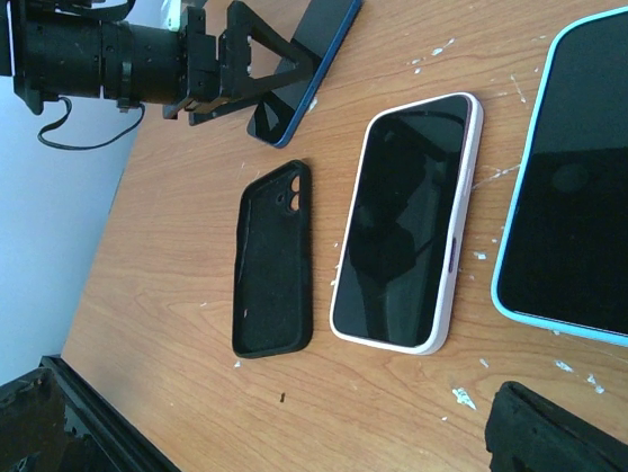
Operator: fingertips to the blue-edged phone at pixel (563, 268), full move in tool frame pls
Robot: 12.1 cm to the right / 2.2 cm down / 9.1 cm forward.
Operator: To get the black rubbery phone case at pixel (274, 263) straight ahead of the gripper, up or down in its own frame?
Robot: Down.
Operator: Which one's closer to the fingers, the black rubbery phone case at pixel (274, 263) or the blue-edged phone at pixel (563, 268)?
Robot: The blue-edged phone.
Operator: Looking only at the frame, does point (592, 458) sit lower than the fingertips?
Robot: Yes.
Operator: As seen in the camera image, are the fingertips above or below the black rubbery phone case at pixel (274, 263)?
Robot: Below.
